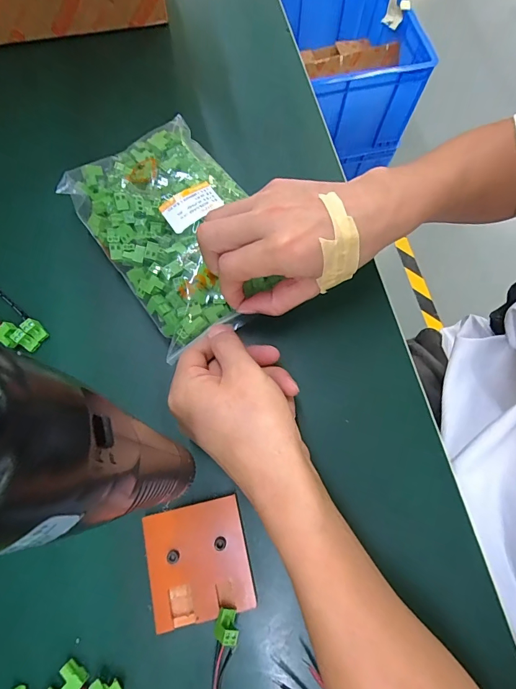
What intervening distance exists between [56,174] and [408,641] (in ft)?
1.766

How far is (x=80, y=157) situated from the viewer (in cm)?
44.6

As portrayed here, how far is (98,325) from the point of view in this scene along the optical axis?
0.347 m

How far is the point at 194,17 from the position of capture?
47.8 centimetres

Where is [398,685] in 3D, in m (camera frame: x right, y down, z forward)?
(0.069, 0.168, 0.185)

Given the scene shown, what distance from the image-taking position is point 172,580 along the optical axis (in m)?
0.268

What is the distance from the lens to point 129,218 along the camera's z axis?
1.092 ft

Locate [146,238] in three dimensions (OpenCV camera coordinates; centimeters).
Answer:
(-9.8, -9.2, 32.7)

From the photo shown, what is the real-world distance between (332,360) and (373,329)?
4.8 cm

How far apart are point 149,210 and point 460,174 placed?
0.823ft

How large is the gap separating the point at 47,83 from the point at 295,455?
1.699ft

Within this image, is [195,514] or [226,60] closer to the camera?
[195,514]

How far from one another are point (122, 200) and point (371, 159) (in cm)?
94.2

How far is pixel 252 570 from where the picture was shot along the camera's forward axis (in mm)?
278

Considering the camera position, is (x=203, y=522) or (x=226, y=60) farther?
(x=226, y=60)

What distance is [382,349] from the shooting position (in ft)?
1.092

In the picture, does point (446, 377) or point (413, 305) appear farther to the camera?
point (413, 305)

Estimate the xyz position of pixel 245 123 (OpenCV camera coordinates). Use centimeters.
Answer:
(-1.4, -25.3, 43.0)

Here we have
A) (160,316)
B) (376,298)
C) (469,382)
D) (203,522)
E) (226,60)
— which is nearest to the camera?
(203,522)

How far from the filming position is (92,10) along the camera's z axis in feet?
1.401

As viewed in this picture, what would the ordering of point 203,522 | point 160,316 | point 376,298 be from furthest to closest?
point 376,298 > point 160,316 > point 203,522

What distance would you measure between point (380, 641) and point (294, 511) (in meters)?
0.074

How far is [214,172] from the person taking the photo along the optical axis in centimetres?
34.9
